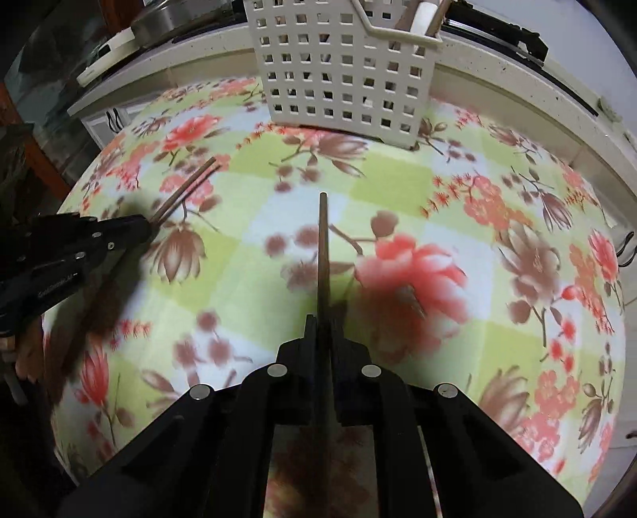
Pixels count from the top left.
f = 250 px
Which of the spot at pixel (276, 140) and the spot at pixel (280, 326) is the camera farther from?
The spot at pixel (276, 140)

What is the distance between the camera and the spot at pixel (182, 199)?
182 millimeters

Who's closer to the camera, the spot at pixel (359, 471) or the spot at pixel (288, 156)?
The spot at pixel (359, 471)

How far into the scene is the spot at pixel (403, 183), counting from the camera?
175 millimeters

